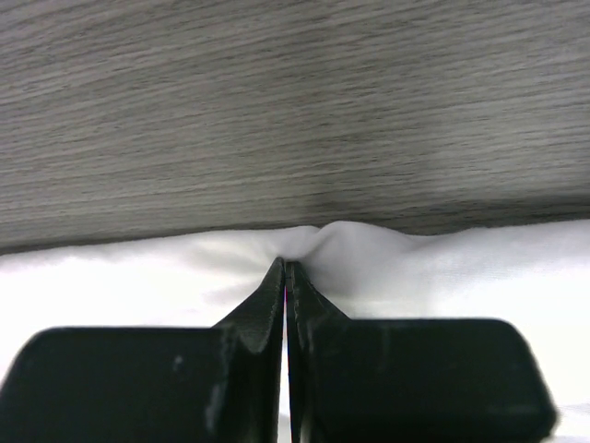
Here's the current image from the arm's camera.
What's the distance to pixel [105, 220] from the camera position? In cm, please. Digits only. 15.9
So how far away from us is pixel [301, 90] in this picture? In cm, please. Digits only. 11.4
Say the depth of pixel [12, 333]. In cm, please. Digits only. 20.6
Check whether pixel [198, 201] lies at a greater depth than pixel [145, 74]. yes
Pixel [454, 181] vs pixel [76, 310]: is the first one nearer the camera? yes
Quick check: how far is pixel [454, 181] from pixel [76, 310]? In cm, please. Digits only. 18.7
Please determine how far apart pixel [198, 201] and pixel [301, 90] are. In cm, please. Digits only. 6.0
